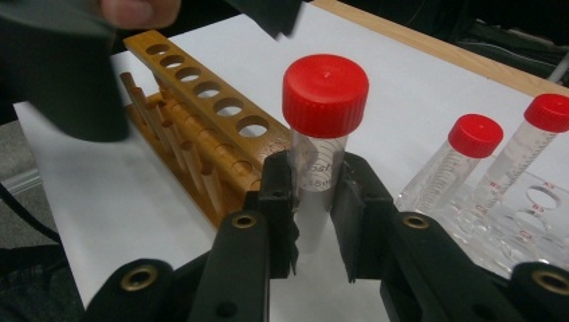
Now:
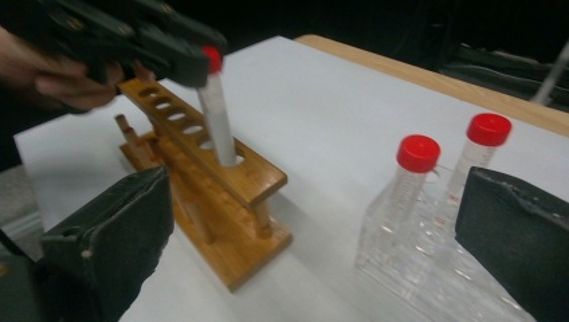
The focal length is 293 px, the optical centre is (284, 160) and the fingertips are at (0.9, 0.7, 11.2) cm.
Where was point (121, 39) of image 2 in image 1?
out of view
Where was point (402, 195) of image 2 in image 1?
[442, 179]
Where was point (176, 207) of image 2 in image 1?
[188, 176]
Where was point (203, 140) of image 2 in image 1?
[221, 106]
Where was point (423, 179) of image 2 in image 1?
[474, 164]
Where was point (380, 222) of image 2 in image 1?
[413, 206]
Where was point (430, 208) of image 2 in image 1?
[462, 195]
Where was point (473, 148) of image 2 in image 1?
[530, 132]
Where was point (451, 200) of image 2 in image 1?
[491, 187]
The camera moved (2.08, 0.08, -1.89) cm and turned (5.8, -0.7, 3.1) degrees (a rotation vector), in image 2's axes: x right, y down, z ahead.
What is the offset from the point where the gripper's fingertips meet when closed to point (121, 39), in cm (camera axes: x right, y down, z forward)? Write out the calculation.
In image 1: out of view, so can't triangulate
Depth by eye ~ 15.4 cm
Right of the camera = (x - centre x) * depth / focal length = (121 - 284) * 15.4 / 293 = -8.6 cm
Down from the camera = (y - centre y) * depth / focal length = (39 - 160) * 15.4 / 293 = -6.4 cm
From the fingertips = (right, down, depth) - fingertips = (-8.6, -6.4, 15.4) - (0.9, 0.7, 11.2) = (-9.5, -7.1, 4.2) cm
Would closing now pinch that exact spot? no
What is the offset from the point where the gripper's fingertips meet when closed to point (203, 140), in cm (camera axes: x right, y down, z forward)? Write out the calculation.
In image 1: (221, 106)
Lens distortion: small
With the camera's turn undone = (221, 106) rotated by (-5.8, 0.7, -3.1) degrees = (224, 140)
Disparity in x = 224 - 203 = 21 px
Pixels from centre = 224 - 284 = -60 px
Depth = (focal length * move right - pixels from centre * move ahead) / disparity = (293 * 2.08 - (-60) * (-1.89)) / 21 = (609.44 - 113.4) / 21 = 496.04 / 21 = 23.6 cm
Right of the camera = (x - centre x) * depth / focal length = (203 - 284) * 23.6 / 293 = -6.5 cm
Down from the camera = (y - centre y) * depth / focal length = (140 - 160) * 23.6 / 293 = -1.6 cm
From the fingertips = (right, down, depth) - fingertips = (-6.5, -1.6, 23.6) - (0.9, 0.7, 11.2) = (-7.4, -2.3, 12.4) cm
Would closing now pinch that exact spot? no
